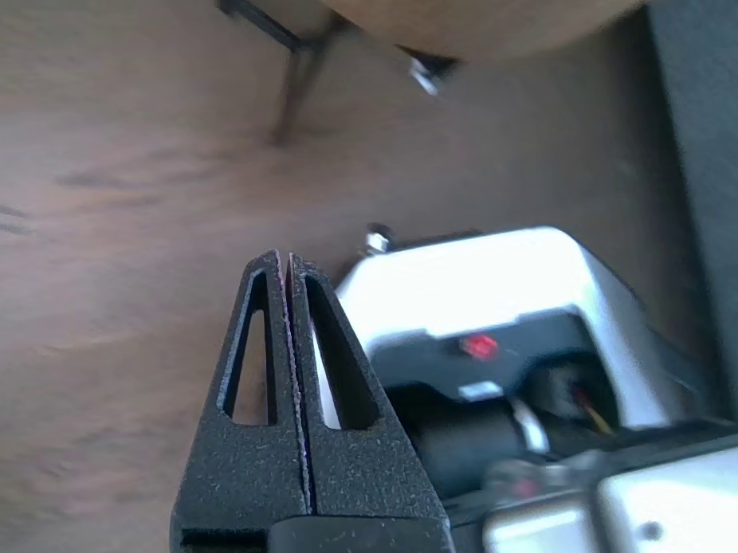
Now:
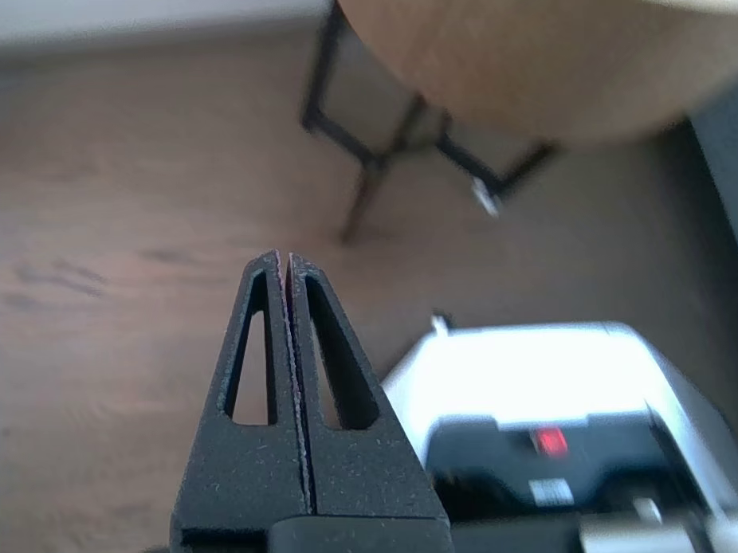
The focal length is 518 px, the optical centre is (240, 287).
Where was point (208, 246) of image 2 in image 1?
[131, 165]
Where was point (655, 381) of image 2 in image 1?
[578, 276]
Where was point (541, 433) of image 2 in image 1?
[473, 338]
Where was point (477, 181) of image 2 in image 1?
[415, 61]
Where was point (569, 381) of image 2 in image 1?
[500, 285]
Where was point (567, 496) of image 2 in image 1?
[495, 391]
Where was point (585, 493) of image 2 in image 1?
[512, 384]
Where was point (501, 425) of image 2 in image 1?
[435, 335]
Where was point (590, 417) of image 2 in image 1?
[520, 316]
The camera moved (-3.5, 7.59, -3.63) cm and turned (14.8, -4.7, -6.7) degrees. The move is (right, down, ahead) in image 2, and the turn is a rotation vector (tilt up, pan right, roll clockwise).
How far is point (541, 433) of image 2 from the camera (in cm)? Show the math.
Same point in image 1: (473, 338)
Lens distortion: small
Without the rotation = (473, 338) rotated by (-14.8, 4.7, 6.7) degrees = (528, 519)
Disparity in y = 519 - 433 = 86 px
Pixels from centre = 519 - 287 = 232 px
Depth = (focal length × move down - pixels from centre × move ahead) / disparity = (518 × 7.59 - 232 × (-3.63)) / 86 = (3931.62 - (-842.16)) / 86 = 4773.78 / 86 = 55.5 cm
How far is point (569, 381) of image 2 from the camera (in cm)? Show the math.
Same point in image 1: (500, 285)
Lens distortion: small
Without the rotation = (500, 285) rotated by (-14.8, 4.7, 6.7) degrees = (558, 461)
Disparity in y = 461 - 381 = 80 px
Pixels from centre = 461 - 287 = 174 px
Depth = (focal length × move down - pixels from centre × move ahead) / disparity = (518 × 7.59 - 174 × (-3.63)) / 80 = (3931.62 - (-631.62)) / 80 = 4563.24 / 80 = 57.0 cm
